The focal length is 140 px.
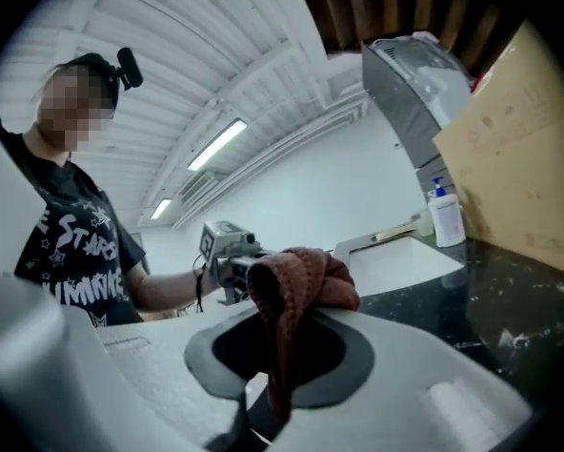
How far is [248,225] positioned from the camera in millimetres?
3343

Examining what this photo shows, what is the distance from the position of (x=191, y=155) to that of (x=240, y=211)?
162.6cm

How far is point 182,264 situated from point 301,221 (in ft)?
12.232

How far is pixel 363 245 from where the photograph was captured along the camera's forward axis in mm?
705

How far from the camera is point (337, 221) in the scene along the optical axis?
245.2 centimetres

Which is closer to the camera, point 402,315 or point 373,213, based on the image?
point 402,315

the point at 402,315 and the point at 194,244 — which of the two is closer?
the point at 402,315

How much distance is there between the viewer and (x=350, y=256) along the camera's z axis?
0.621 meters

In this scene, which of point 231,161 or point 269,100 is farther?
point 231,161

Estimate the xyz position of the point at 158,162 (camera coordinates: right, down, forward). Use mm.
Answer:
(-2132, -1115, 1940)

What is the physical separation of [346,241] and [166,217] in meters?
4.725

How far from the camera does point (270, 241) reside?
3.121m

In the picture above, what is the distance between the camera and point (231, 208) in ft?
11.577

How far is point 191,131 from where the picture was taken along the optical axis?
158.0 cm

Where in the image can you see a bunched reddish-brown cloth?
(290, 295)

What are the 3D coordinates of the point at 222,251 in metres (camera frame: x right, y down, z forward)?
(-0.098, 0.041, 0.226)

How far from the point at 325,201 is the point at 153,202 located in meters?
4.019

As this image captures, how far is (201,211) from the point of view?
3958 millimetres
